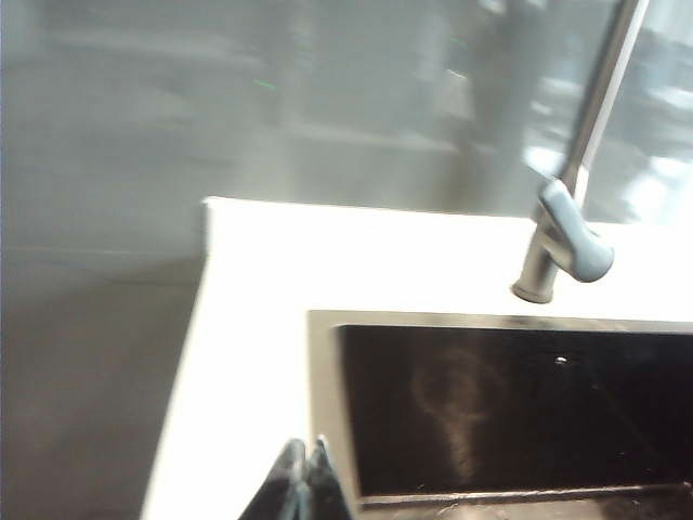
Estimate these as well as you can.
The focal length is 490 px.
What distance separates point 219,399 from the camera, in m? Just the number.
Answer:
0.324
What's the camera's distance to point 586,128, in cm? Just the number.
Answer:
42.8
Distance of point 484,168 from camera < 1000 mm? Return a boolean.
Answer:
true
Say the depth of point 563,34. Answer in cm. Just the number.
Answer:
49.6
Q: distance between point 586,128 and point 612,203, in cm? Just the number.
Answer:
20.1
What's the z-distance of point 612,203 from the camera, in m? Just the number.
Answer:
0.591
